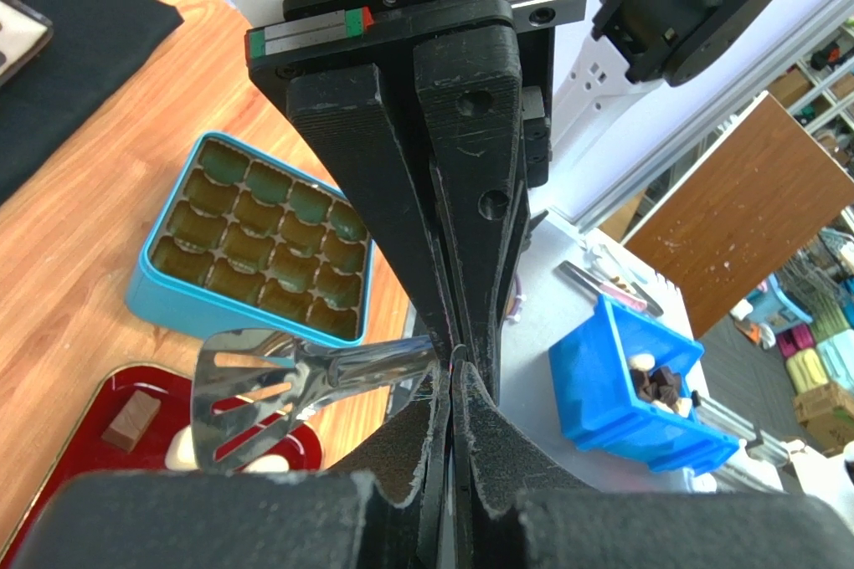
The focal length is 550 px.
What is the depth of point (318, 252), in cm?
51.0
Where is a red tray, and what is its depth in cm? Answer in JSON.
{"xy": [89, 454], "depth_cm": 34.9}
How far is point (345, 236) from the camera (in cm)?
54.2
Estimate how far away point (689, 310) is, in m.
2.687
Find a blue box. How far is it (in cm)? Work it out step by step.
Position in the image: (609, 421)
Edges: (549, 350), (739, 446)
Apparent size = √((739 − 549)² + (446 − 350)²) = 213 px
Real size ≈ 25.0 cm
Depth = focal length × real size / apparent size = 550 × 25.0 / 213 = 64.6 cm
